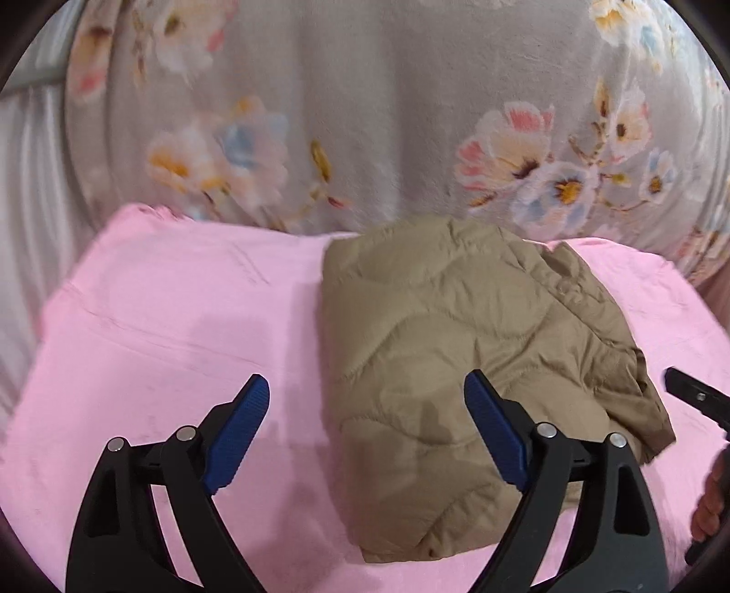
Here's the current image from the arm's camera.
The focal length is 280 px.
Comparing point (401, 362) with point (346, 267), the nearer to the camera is point (401, 362).
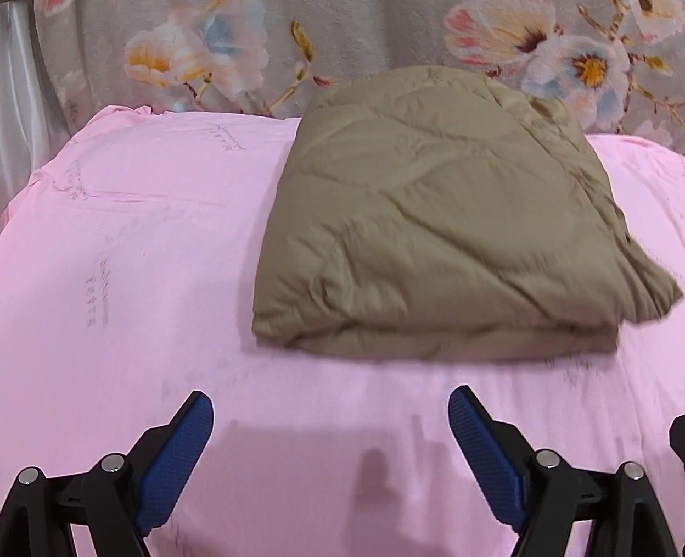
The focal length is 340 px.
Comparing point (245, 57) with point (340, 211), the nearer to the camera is point (340, 211).
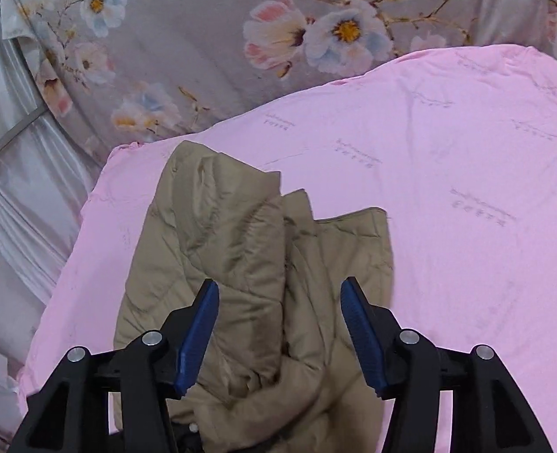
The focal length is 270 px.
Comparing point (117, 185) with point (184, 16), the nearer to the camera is point (184, 16).
